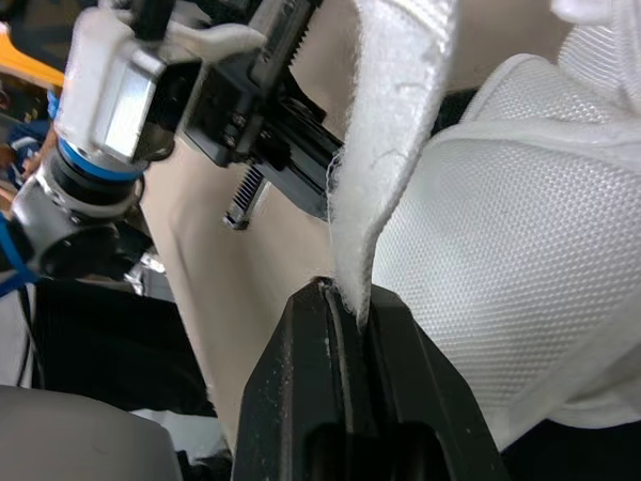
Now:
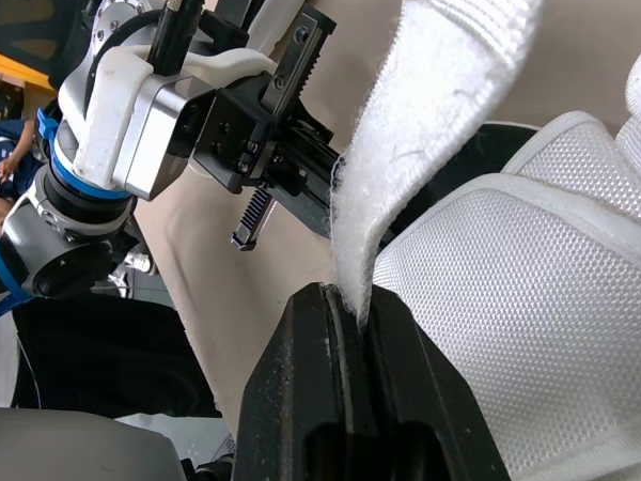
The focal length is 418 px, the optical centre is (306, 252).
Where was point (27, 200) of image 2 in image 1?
[36, 182]
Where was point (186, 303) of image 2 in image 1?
[186, 295]
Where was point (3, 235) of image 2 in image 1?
[13, 216]
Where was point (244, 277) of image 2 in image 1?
[241, 265]
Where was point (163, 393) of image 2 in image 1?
[172, 390]
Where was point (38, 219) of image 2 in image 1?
[46, 200]
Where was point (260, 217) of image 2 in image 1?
[252, 197]
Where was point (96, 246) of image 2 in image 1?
[101, 229]
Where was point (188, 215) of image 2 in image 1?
[193, 206]
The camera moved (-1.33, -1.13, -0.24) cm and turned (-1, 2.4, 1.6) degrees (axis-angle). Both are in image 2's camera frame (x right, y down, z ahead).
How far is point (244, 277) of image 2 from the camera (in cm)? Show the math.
In image 1: (241, 265)
Lens distortion: small
Corrected for the turn = (241, 265) rotated by (1, -2.4, -1.6) degrees = (223, 260)
Disparity in x = 223 - 244 = -21 px
Pixels from centre = 223 - 306 = -83 px
Depth = (focal length * move right - pixels from centre * move ahead) / disparity = (418 * (-1.33) - (-83) * (-0.24)) / (-21) = (-555.94 - 19.92) / (-21) = -575.86 / (-21) = 27.4 cm
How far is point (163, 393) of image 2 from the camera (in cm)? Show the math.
In image 1: (172, 390)
Lens distortion: small
Corrected for the turn = (172, 390) rotated by (1, -2.4, -1.6) degrees = (157, 388)
Disparity in x = 157 - 163 = -6 px, too small to triangulate
Estimated depth ~ 90.9 cm
